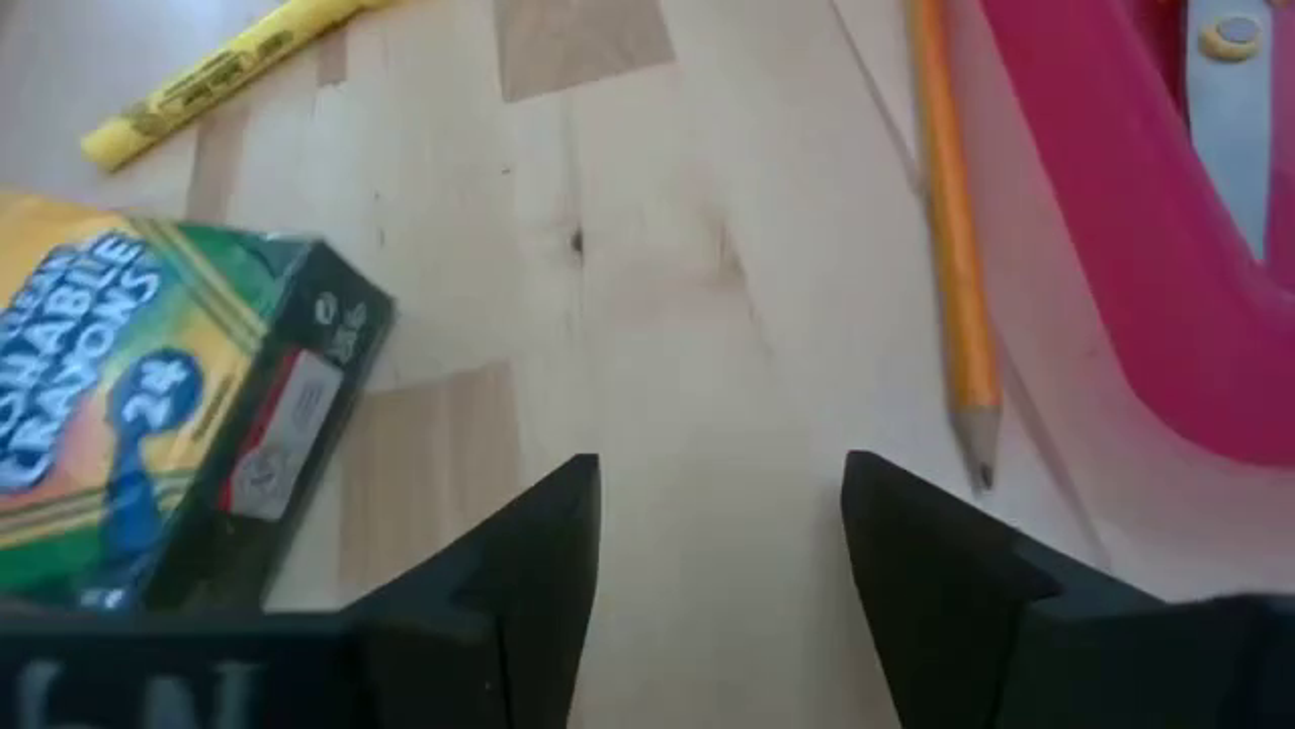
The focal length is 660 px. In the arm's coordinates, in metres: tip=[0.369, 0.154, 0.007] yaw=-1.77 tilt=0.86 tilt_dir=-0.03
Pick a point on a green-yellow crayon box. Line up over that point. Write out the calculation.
Green-yellow crayon box: at (140, 424)
Going straight down, the gripper lands at: (723, 509)
Offset right in the image ≈ -0.091 m
Offset up in the image ≈ 0.007 m
Image right, in the arm's axes = (cos(yaw), sin(yaw)) = (cos(-1.77), sin(-1.77)) = (-0.198, -0.980)
Image up, in the arm's axes = (-sin(yaw), cos(yaw)) = (0.980, -0.198)
Move = offset right * image right + offset up * image up = -0.091 * (-0.198, -0.980) + 0.007 * (0.980, -0.198) = (0.025, 0.088) m
Goal = tip + move = (0.369, 0.154) + (0.025, 0.088) = (0.394, 0.242) m
Length of the move = sqrt(0.025^2 + 0.088^2) = 0.091 m
Lined up to begin with (within 0.02 m)? 0.091 >= 0.02, so no
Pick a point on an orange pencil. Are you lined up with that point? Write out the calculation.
Orange pencil: at (952, 241)
Going straight down, the gripper lands at: (723, 509)
Offset right in the image ≈ 0.051 m
Offset up in the image ≈ 0.053 m
Image right, in the arm's axes = (cos(yaw), sin(yaw)) = (cos(-1.77), sin(-1.77)) = (-0.198, -0.980)
Image up, in the arm's axes = (-sin(yaw), cos(yaw)) = (0.980, -0.198)
Move = offset right * image right + offset up * image up = 0.051 * (-0.198, -0.980) + 0.053 * (0.980, -0.198) = (0.042, -0.060) m
Goal = tip + move = (0.369, 0.154) + (0.042, -0.060) = (0.411, 0.094) m
Length of the move = sqrt(0.042^2 + (-0.060)^2) = 0.073 m
Lined up (within 0.02 m)? 0.073 >= 0.02, so no
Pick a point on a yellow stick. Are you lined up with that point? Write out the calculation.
Yellow stick: at (223, 73)
Going straight down, the gripper lands at: (723, 509)
Offset right in the image ≈ -0.141 m
Offset up in the image ≈ 0.134 m
Image right, in the arm's axes = (cos(yaw), sin(yaw)) = (cos(-1.77), sin(-1.77)) = (-0.198, -0.980)
Image up, in the arm's axes = (-sin(yaw), cos(yaw)) = (0.980, -0.198)
Move = offset right * image right + offset up * image up = -0.141 * (-0.198, -0.980) + 0.134 * (0.980, -0.198) = (0.159, 0.112) m
Goal = tip + move = (0.369, 0.154) + (0.159, 0.112) = (0.528, 0.266) m
Length of the move = sqrt(0.159^2 + 0.112^2) = 0.194 m
Lined up (within 0.02 m)? 0.194 >= 0.02, so no
